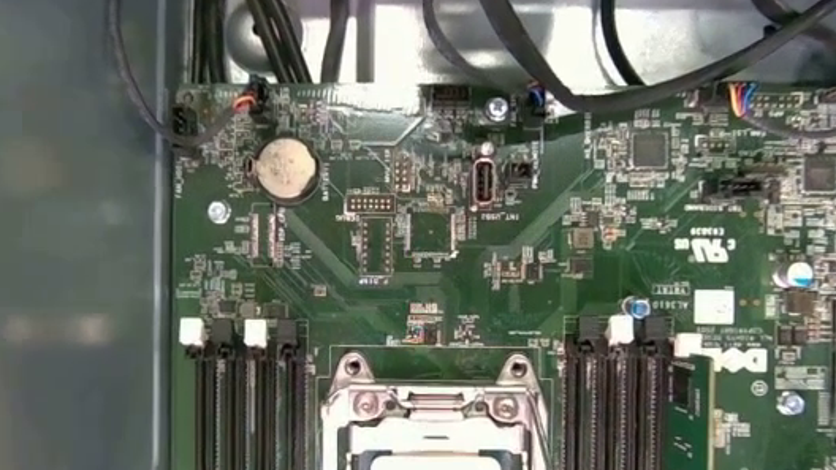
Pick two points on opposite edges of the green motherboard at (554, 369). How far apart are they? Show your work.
Actual span ~ 22.4 cm
Endpoints: (173, 363), (832, 374)
Apparent span = sqrt((832 - 173)**2 + (374 - 363)**2) = 659 px
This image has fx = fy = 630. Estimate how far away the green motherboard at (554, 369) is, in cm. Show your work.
Distance = focal length * actual span / apparent span = 630 * 22.4 / 659 = 21.4 cm
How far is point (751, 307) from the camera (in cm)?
21.1
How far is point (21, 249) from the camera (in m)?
0.135
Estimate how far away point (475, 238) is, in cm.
21.3
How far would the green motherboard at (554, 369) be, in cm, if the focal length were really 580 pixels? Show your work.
Distance = focal length * actual span / apparent span = 580 * 22.4 / 659 = 19.7 cm
